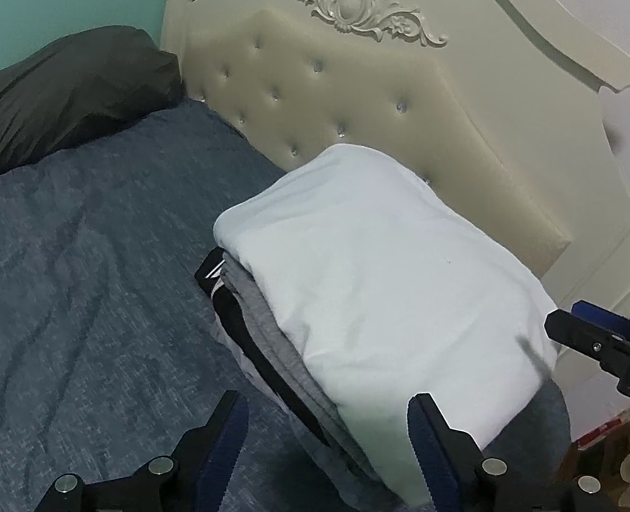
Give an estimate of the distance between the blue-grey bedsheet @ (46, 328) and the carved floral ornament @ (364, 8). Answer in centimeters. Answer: 73.9 centimeters
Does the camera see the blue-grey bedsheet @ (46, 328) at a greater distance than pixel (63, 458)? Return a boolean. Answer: true
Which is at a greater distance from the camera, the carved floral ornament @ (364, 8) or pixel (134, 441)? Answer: the carved floral ornament @ (364, 8)
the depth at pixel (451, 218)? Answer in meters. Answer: 0.300 meters
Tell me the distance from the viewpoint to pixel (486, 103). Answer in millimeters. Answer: 455 millimeters
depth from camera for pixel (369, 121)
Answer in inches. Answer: 23.4 inches
